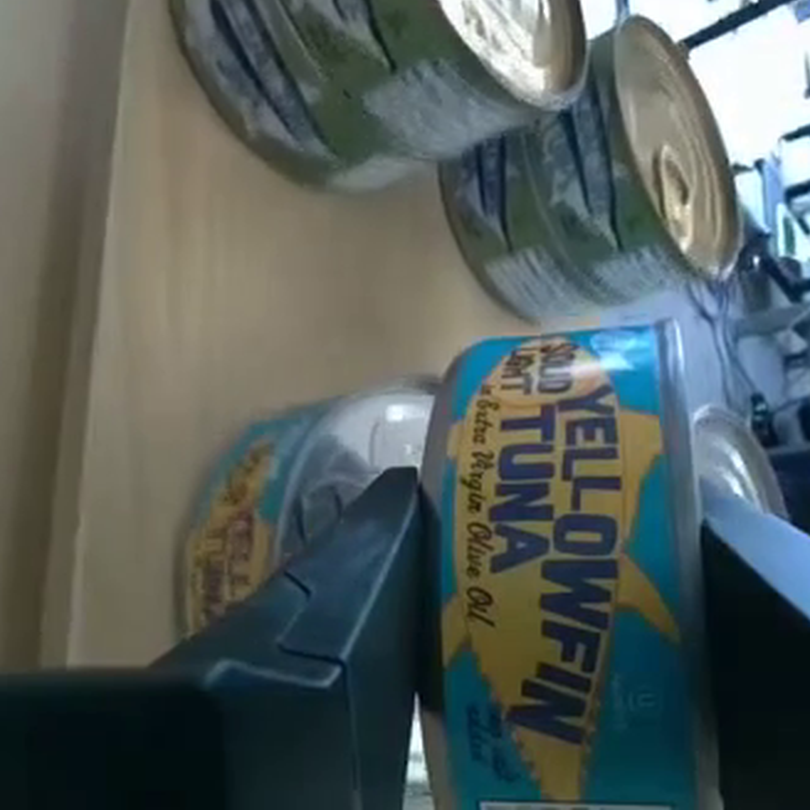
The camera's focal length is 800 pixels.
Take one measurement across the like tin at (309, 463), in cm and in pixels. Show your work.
Physical span ≈ 6.2 cm
Opposite edges: (178, 564), (422, 378)
Span in pixels = √((422 − 178)² + (564 − 378)²) = 307 px
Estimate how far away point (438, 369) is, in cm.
23.3
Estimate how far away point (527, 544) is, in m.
0.09
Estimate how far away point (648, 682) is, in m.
0.08
